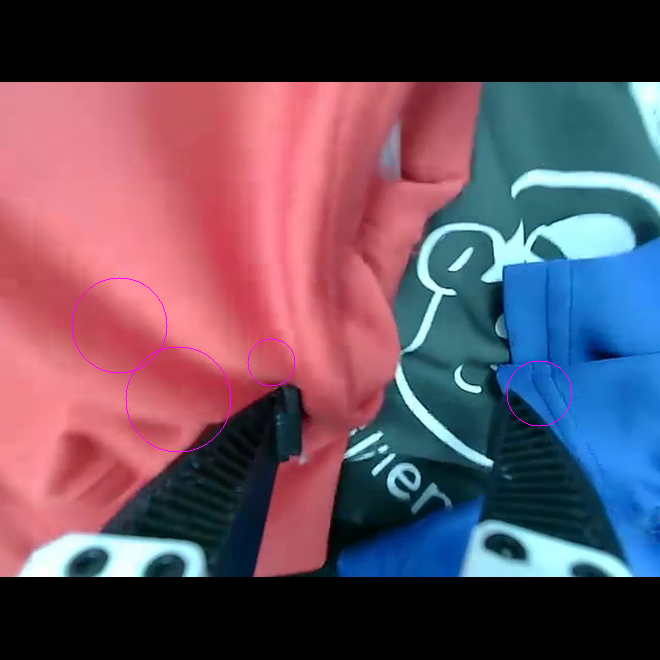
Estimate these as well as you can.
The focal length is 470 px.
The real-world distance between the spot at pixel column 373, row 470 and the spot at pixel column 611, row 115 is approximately 15.1 centimetres.
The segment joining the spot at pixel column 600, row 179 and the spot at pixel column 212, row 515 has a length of 16.5 centimetres.
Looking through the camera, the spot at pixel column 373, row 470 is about 18.2 centimetres away.
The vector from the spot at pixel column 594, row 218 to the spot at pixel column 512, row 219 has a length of 3.0 centimetres.
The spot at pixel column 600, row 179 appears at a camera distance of 16.4 centimetres.
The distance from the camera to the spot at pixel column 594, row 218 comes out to 16.6 centimetres.
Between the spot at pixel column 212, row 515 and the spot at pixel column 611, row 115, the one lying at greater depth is the spot at pixel column 611, row 115.
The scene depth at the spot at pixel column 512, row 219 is 16.4 centimetres.
